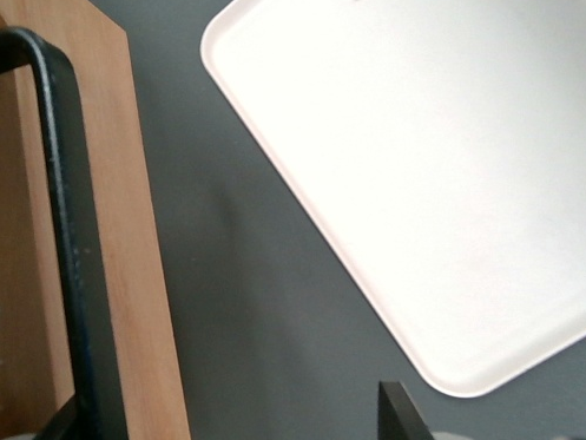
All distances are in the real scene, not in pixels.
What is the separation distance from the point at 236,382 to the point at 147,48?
325mm

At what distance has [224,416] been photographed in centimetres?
39.9

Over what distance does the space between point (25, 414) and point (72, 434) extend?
43 millimetres

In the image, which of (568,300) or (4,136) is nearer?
(4,136)

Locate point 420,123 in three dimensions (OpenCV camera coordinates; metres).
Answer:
(0.101, -0.077, 0.368)

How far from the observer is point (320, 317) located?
15.12 inches

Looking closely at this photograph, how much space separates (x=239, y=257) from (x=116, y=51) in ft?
0.67

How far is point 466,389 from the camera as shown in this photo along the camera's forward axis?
0.35 m

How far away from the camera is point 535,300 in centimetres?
34.3

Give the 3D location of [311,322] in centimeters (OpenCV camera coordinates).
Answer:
(1.6, 8.7, 38.6)

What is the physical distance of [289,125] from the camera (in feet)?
1.29

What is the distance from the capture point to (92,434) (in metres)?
0.12

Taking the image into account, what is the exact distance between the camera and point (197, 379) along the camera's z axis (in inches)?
16.09

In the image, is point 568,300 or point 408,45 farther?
point 408,45

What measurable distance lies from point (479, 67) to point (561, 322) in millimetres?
201

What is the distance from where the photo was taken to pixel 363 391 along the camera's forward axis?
1.220ft

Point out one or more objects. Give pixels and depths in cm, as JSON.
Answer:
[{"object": "black drawer handle", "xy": [76, 281], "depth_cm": 12.4}]
